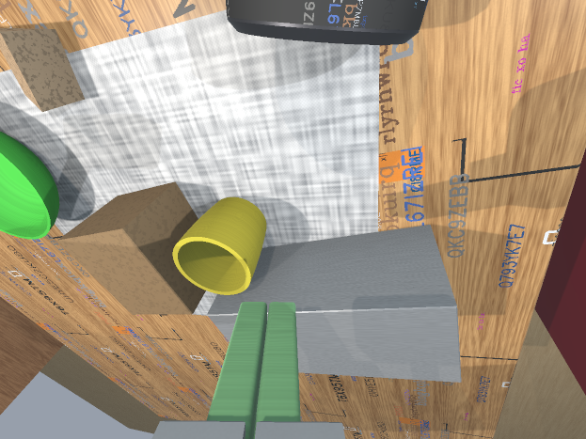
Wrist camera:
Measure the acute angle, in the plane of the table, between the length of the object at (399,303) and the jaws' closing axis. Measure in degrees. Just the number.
21
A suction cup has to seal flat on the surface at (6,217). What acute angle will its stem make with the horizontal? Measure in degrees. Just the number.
27
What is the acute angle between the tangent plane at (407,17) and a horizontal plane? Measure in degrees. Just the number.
52
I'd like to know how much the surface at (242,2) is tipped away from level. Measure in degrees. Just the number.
37
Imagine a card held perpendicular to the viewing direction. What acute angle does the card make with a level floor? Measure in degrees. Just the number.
39
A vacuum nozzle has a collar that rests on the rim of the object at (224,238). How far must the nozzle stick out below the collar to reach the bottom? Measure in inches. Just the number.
2.2
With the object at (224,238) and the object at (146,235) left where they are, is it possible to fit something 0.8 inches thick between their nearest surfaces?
nope
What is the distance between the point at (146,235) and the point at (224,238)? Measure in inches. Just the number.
2.7
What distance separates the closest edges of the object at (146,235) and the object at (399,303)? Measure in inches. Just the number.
1.0
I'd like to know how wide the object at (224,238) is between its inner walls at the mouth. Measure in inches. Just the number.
2.3
